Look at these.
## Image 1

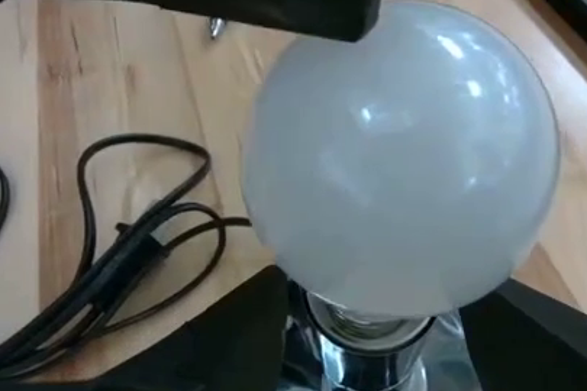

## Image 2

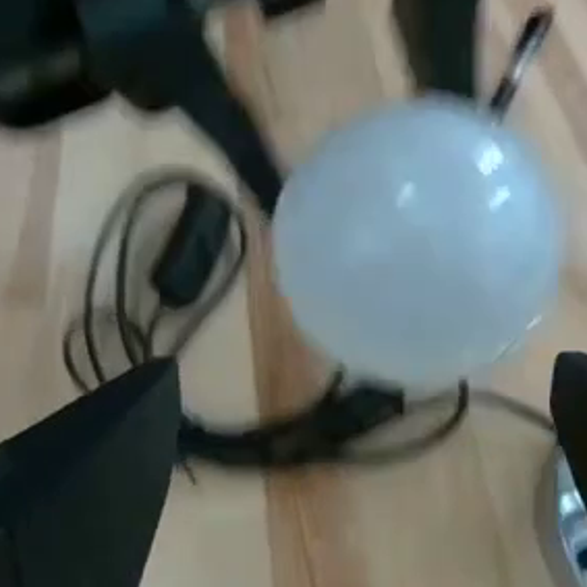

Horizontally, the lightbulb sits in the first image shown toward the right.
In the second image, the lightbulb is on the right.
